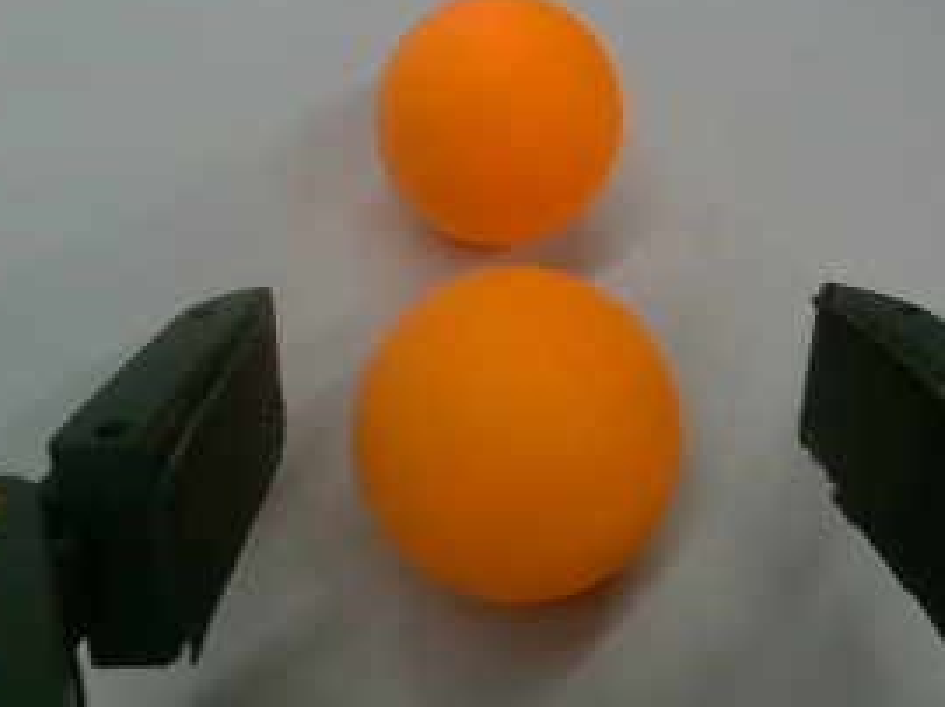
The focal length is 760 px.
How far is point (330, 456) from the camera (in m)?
0.113
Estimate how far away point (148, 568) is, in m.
0.064
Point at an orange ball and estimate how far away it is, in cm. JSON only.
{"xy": [516, 411], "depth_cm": 8.0}
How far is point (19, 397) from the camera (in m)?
0.113
